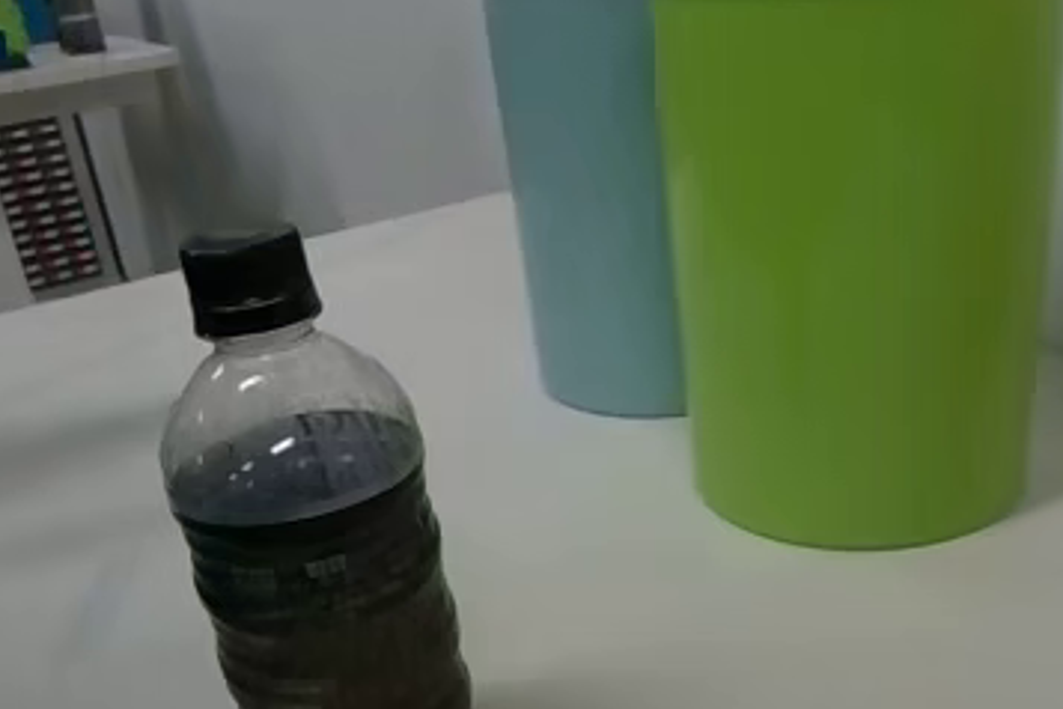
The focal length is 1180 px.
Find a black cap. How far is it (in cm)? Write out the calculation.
Location: (257, 281)
Edge pixels: (193, 292), (309, 266)
Apparent size = sqrt((309 - 193)^2 + (292 - 266)^2) = 119 px
True size: about 2.8 cm
Depth = focal length * true size / apparent size = 1180 * 2.8 / 119 = 27.8 cm
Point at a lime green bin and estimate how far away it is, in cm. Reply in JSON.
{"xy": [859, 195], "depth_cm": 41.3}
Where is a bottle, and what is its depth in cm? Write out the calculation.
Location: (308, 519)
Edge pixels: (195, 571), (434, 523)
Apparent size = sqrt((434 - 195)^2 + (571 - 523)^2) = 244 px
True size: about 6.4 cm
Depth = focal length * true size / apparent size = 1180 * 6.4 / 244 = 31.0 cm
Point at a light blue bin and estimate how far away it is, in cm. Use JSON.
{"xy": [570, 55], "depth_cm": 53.8}
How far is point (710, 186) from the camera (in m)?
0.44
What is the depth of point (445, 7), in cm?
111.6
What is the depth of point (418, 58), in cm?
120.4
